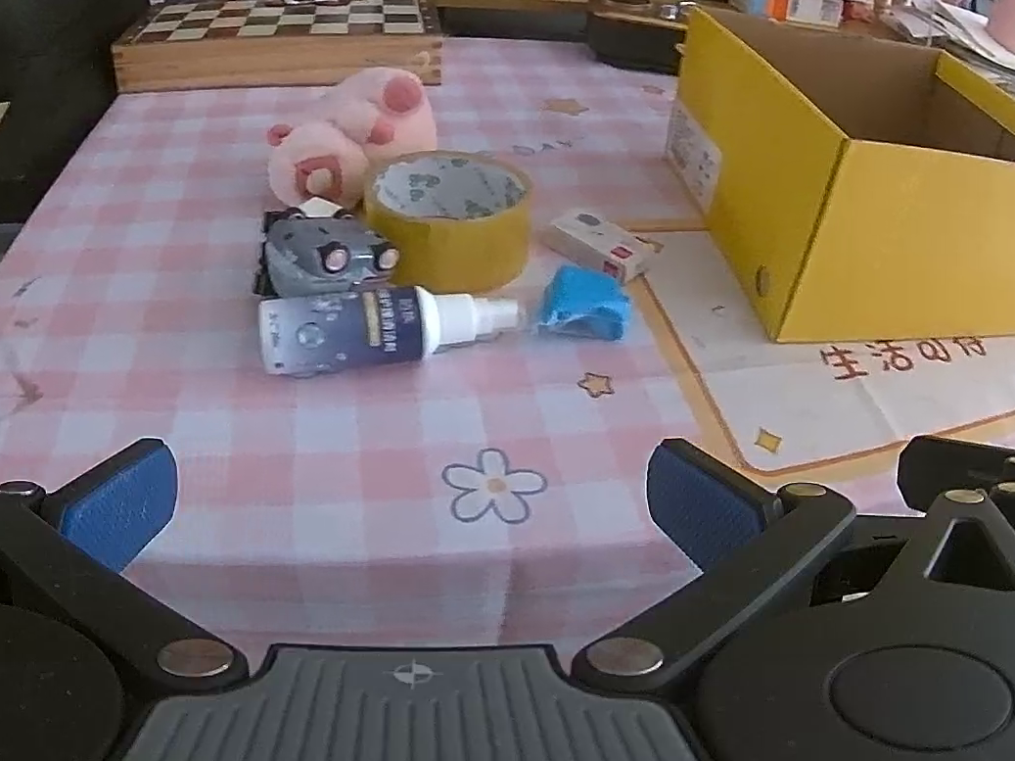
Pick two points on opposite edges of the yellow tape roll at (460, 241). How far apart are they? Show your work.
Physical size ~ 8.3 cm
Edges: (366, 222), (530, 222)
Size in pixels = 530 - 366 = 164 px
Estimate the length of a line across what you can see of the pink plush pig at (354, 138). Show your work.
Physical size ~ 10.3 cm
Edges: (273, 191), (425, 93)
Size in pixels = sqrt((425 - 273)**2 + (191 - 93)**2) = 181 px
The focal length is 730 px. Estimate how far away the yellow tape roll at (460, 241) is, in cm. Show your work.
Depth = focal length * physical size / size in pixels = 730 * 8.3 / 164 = 36.9 cm
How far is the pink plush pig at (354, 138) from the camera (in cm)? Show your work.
Depth = focal length * physical size / size in pixels = 730 * 10.3 / 181 = 41.5 cm
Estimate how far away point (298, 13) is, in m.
0.628
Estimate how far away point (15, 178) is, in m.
0.455
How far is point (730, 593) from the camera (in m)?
0.068
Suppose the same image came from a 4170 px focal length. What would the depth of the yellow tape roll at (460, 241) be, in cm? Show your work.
Depth = focal length * physical size / size in pixels = 4170 * 8.3 / 164 = 211.0 cm
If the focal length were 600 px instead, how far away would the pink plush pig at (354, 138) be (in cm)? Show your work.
Depth = focal length * physical size / size in pixels = 600 * 10.3 / 181 = 34.1 cm
